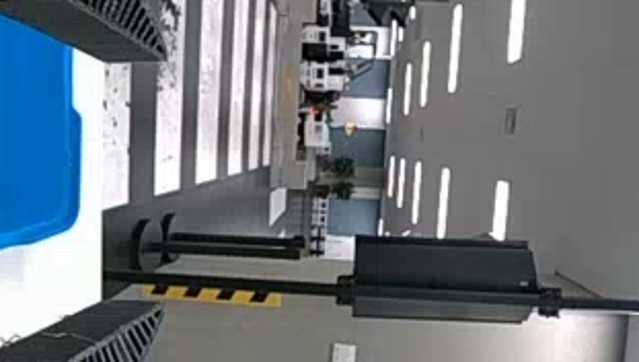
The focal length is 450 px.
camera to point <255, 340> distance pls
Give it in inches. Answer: Around 98.5 in
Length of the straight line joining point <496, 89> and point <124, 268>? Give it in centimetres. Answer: Around 414.2 cm
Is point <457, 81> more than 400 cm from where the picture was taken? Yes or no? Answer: Yes
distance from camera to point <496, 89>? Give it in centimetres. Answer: Around 483.5 cm
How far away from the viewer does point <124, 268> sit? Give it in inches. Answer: Around 91.6 in
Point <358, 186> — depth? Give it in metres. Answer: Around 11.240 m
